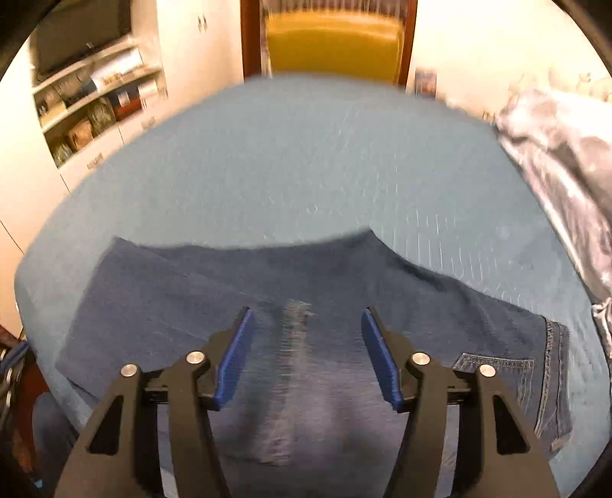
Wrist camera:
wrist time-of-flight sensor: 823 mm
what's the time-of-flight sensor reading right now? 823 mm
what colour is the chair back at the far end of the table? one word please yellow
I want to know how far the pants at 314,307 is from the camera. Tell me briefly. I'd say 220 mm.
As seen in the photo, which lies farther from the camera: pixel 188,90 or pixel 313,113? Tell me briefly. I think pixel 188,90.
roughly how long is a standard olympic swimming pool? 50 metres
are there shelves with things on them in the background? yes, there are shelves holding various items at the upper left.
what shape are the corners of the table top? rounded
